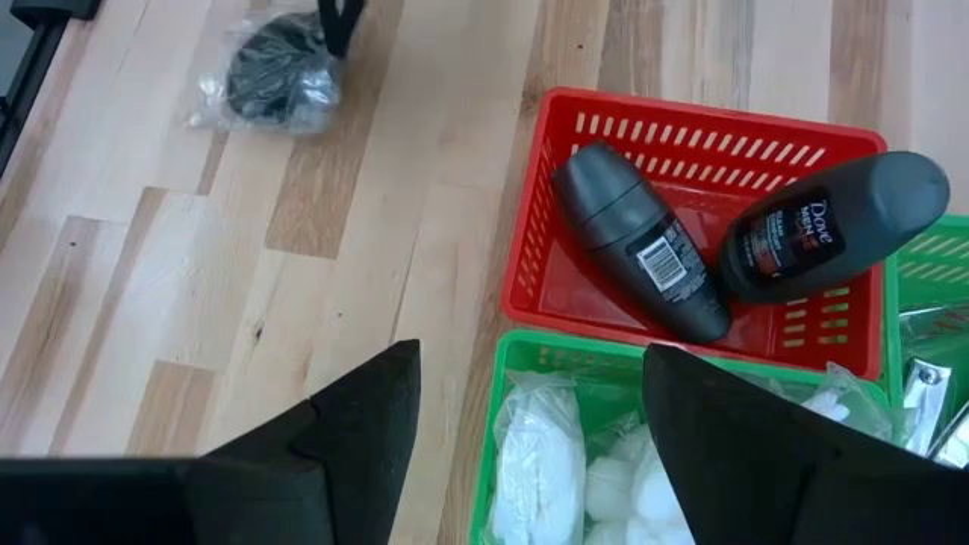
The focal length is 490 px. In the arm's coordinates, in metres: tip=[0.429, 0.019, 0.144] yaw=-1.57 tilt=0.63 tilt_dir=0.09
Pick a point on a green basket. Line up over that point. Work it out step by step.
Green basket: at (603, 362)
Spot straight below the gripper: (527, 378)
Error right in the image ≈ 0.034 m
Error up in the image ≈ 0.009 m
Image right, in the arm's axes = (cos(yaw), sin(yaw)) = (cos(-1.57), sin(-1.57)) = (0.001, -1.000)
Image up, in the arm's axes = (-sin(yaw), cos(yaw)) = (1.000, 0.001)
Move = error right × image right + error up × image up = 0.034 × (0.001, -1.000) + 0.009 × (1.000, 0.001) = (0.009, -0.034) m
Target = tip + move = (0.429, 0.019) + (0.009, -0.034) = (0.438, -0.015) m
Distance to move = √(0.009² + (-0.034)²) = 0.035 m
Lined up before moving (within 0.02 m)? 0.035 ≥ 0.02, so no
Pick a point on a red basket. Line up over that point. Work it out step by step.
Red basket: at (718, 156)
Spot straight below the gripper: (527, 378)
Error right in the image ≈ 0.099 m
Error up in the image ≈ 0.111 m
Image right, in the arm's axes = (cos(yaw), sin(yaw)) = (cos(-1.57), sin(-1.57)) = (0.001, -1.000)
Image up, in the arm's axes = (-sin(yaw), cos(yaw)) = (1.000, 0.001)
Move = error right × image right + error up × image up = 0.099 × (0.001, -1.000) + 0.111 × (1.000, 0.001) = (0.111, -0.099) m
Target = tip + move = (0.429, 0.019) + (0.111, -0.099) = (0.540, -0.080) m
Distance to move = √(0.111² + (-0.099)²) = 0.149 m
Lined up before moving (within 0.02 m)? 0.149 ≥ 0.02, so no
